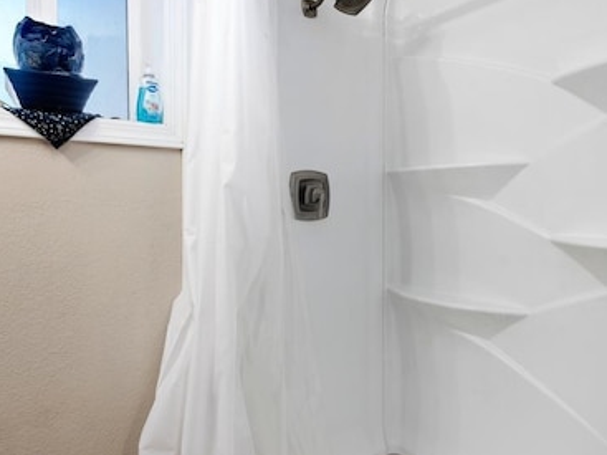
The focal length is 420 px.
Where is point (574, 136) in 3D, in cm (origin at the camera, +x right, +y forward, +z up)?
(76, 118, 26)

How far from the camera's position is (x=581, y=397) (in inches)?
47.6

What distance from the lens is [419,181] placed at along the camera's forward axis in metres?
1.58

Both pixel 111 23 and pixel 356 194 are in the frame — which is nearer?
pixel 111 23

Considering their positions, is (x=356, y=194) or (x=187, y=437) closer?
(x=187, y=437)

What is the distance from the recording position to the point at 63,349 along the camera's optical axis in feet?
3.42

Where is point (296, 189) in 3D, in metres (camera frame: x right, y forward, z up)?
(-0.02, 1.46, 0.14)

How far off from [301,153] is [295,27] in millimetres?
443

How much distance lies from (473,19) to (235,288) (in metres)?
1.18

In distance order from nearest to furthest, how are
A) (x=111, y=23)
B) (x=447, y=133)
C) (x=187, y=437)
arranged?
(x=187, y=437), (x=111, y=23), (x=447, y=133)

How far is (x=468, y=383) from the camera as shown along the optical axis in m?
1.48

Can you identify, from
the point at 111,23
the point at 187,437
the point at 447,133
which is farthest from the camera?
the point at 447,133

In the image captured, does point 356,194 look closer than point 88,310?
No

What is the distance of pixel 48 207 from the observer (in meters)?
1.00

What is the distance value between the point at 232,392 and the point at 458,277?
0.87 m

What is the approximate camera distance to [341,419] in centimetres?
160

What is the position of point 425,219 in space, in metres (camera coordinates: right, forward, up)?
(0.45, 1.58, 0.04)

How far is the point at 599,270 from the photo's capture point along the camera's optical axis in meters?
1.16

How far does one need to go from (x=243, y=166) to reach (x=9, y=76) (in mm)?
599

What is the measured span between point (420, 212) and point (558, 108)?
1.86 feet

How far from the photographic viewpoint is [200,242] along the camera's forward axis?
1.07 m

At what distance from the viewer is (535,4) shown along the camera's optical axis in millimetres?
1234

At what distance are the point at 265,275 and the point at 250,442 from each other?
16.0 inches
